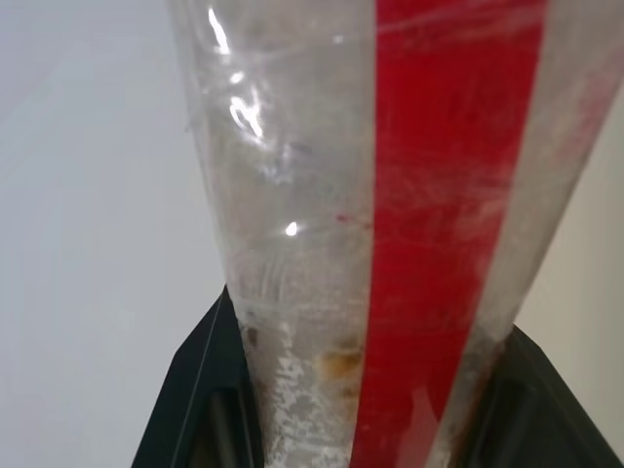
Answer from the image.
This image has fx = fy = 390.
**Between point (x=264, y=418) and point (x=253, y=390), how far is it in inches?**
0.3 inches

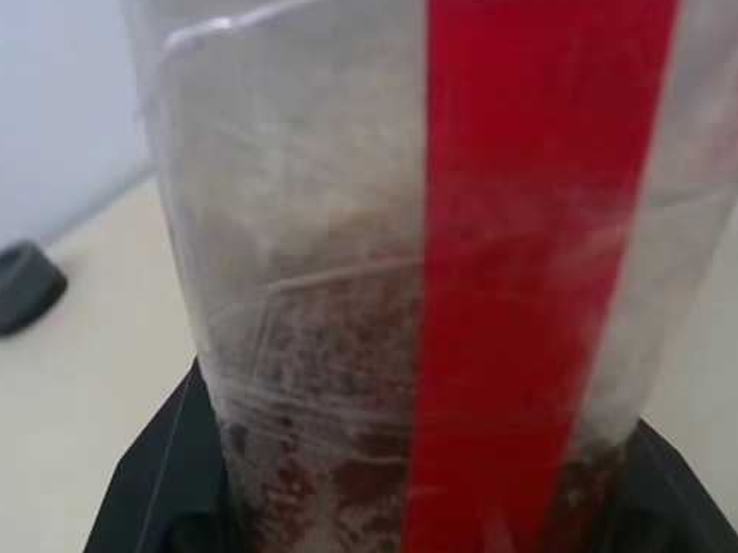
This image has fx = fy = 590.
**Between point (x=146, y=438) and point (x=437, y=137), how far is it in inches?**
2.0 inches

